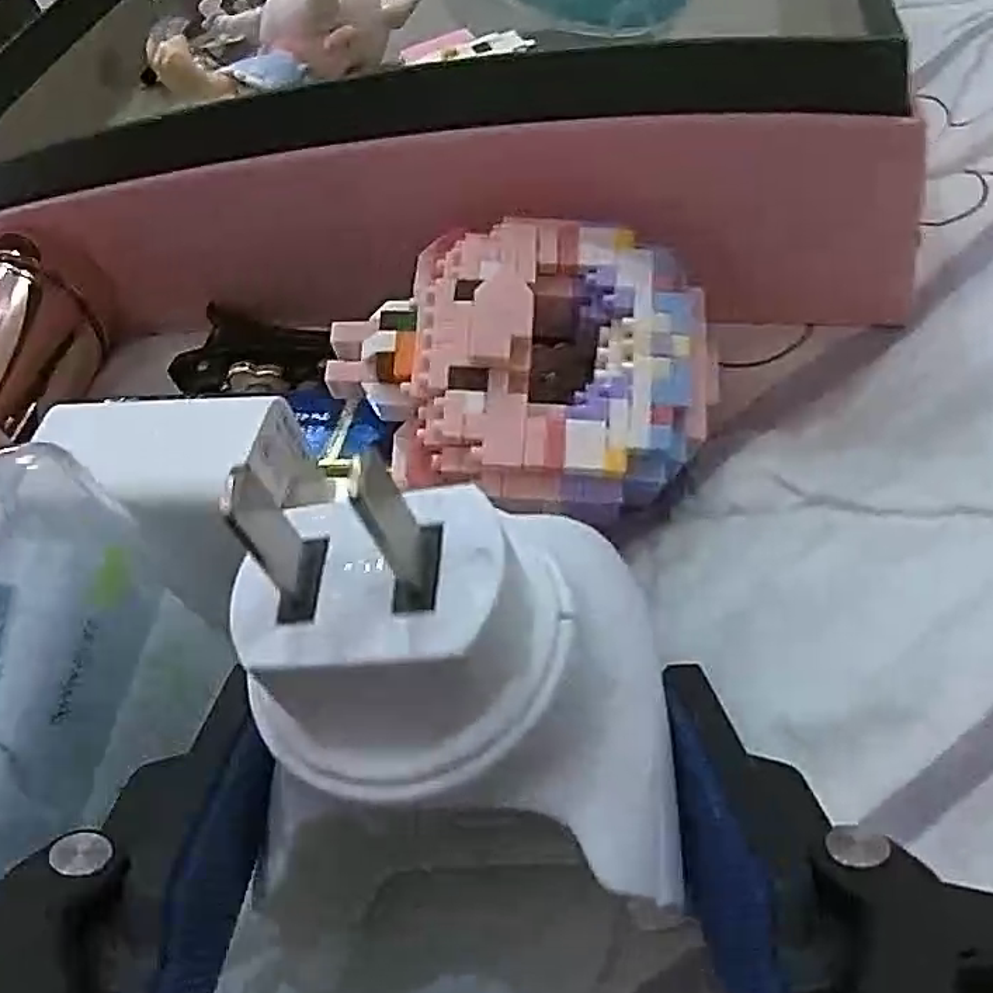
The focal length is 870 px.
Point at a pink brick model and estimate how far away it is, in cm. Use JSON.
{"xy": [549, 374], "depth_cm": 14.4}
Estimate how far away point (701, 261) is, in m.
0.15
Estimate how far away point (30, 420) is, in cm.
18.0
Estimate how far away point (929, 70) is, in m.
0.20
